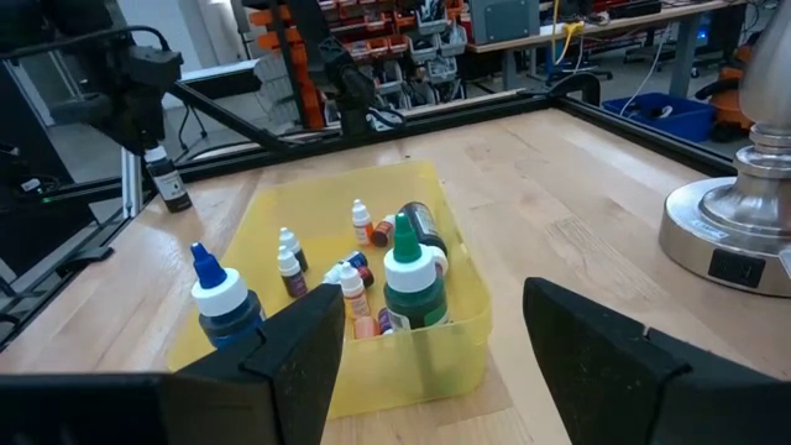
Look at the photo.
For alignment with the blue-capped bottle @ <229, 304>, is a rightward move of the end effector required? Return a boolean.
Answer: False
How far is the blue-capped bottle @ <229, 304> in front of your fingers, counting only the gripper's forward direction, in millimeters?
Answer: 84
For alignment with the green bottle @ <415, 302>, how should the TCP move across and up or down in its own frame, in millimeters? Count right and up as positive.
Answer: -1, -47
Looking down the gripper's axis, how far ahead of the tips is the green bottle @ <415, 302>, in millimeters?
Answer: 73
